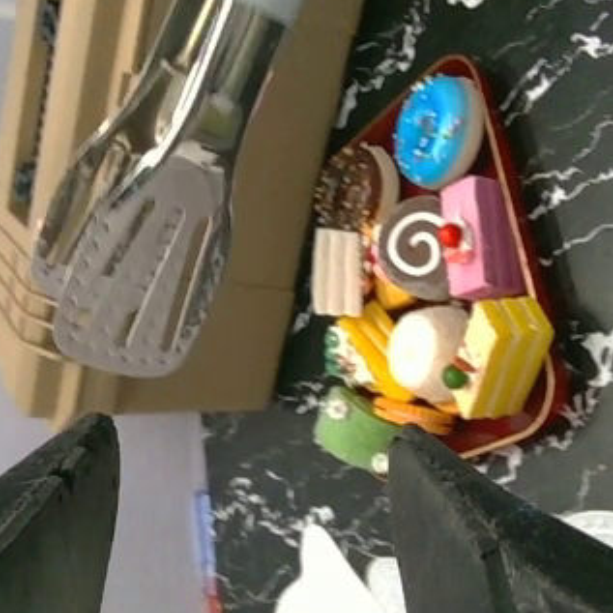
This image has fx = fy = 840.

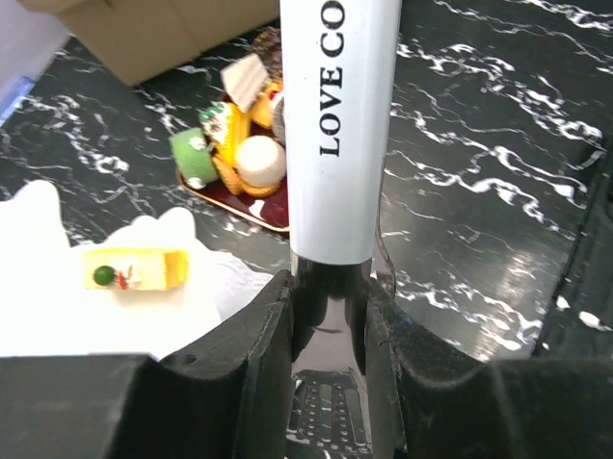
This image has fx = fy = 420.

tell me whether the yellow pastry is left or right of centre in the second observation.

Left

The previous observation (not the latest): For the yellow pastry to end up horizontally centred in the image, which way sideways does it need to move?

Left

